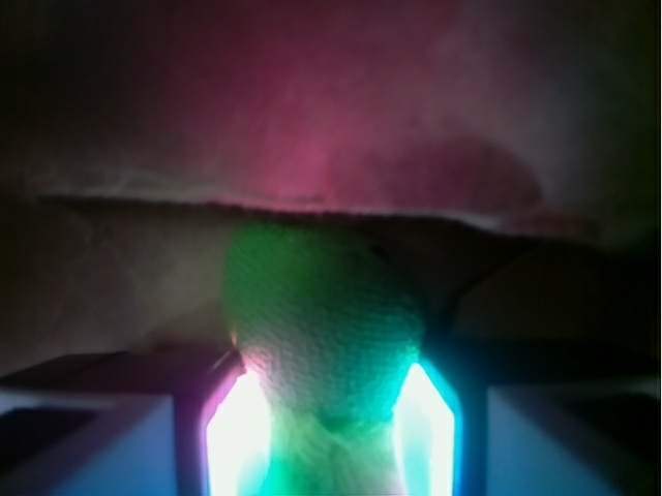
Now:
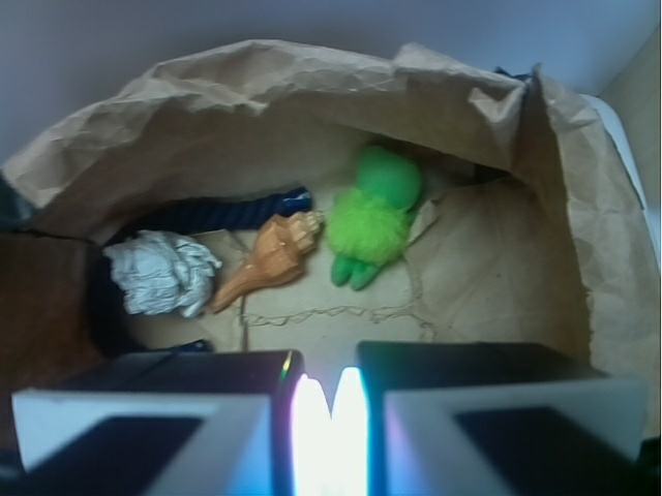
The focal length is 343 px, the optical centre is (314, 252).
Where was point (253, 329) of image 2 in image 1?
out of view
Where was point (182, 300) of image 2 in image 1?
out of view
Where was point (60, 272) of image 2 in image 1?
out of view
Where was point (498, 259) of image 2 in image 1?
out of view
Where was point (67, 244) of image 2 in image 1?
out of view
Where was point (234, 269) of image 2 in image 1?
out of view
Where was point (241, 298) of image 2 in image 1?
out of view
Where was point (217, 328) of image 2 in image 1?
out of view
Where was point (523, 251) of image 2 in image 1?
out of view
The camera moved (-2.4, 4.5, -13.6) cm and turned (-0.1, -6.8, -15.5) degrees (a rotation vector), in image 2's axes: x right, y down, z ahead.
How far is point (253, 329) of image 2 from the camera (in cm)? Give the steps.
In image 1: out of view, so can't triangulate
Estimated depth: about 20.8 cm
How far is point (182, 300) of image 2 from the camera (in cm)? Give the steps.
In image 1: out of view, so can't triangulate
Estimated depth: about 18.4 cm
